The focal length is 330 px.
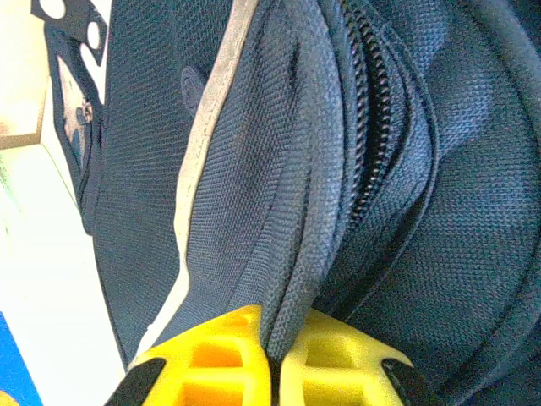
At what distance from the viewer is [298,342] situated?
69 millimetres

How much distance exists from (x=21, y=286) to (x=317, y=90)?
75.9 centimetres

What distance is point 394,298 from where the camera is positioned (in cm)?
9.3

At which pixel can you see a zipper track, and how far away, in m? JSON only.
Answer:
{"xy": [372, 110], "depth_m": 0.073}

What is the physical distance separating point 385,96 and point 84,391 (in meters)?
0.83

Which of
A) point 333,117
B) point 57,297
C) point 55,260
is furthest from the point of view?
point 57,297

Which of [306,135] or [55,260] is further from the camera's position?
[55,260]

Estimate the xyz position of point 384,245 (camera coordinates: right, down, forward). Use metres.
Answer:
(0.031, 0.012, 0.089)

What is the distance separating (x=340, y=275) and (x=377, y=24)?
0.06 metres

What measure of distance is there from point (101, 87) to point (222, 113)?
0.13 m

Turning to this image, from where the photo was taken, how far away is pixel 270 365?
69mm

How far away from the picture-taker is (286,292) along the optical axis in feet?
0.24

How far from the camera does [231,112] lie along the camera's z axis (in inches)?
3.69

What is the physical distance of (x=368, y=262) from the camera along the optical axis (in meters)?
0.09

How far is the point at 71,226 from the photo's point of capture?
1.817 feet

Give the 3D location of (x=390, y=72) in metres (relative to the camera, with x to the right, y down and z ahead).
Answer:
(0.027, -0.028, 0.072)

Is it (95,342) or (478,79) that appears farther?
(95,342)

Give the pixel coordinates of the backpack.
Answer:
(254, 168)

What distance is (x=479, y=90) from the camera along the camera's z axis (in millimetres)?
75
